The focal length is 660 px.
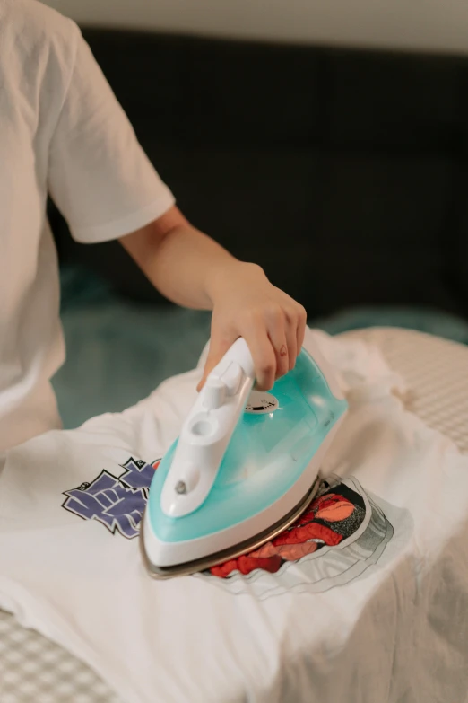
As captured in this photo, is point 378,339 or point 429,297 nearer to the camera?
point 378,339

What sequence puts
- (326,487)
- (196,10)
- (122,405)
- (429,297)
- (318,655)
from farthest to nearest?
1. (429,297)
2. (196,10)
3. (122,405)
4. (326,487)
5. (318,655)

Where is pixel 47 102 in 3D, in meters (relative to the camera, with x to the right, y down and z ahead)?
(-0.17, -0.22, 0.60)

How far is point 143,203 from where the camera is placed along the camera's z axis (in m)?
0.66

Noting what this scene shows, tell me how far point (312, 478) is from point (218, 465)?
0.36 ft

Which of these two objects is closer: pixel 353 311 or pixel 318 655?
pixel 318 655

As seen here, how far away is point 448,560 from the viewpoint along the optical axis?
51 centimetres

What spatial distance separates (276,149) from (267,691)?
3.23 ft

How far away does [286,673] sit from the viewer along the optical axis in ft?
1.28

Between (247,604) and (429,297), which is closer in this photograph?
(247,604)

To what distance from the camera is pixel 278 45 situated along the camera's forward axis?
1.12 meters

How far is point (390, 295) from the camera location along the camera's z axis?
4.33ft

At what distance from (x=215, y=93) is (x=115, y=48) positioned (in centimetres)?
18

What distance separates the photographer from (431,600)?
0.50 m

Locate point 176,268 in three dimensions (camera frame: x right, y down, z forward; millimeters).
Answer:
(-55, -80, 632)

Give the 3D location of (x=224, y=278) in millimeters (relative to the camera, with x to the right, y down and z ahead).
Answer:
(-8, -62, 564)

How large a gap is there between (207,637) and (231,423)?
0.14 m

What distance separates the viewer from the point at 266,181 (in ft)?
3.90

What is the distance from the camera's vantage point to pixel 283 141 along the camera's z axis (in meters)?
1.18

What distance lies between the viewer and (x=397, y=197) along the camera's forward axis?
1.27 meters

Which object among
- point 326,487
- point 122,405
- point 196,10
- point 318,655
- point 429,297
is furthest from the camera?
point 429,297

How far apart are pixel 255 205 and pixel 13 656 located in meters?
0.93

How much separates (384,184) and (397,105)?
0.14 meters
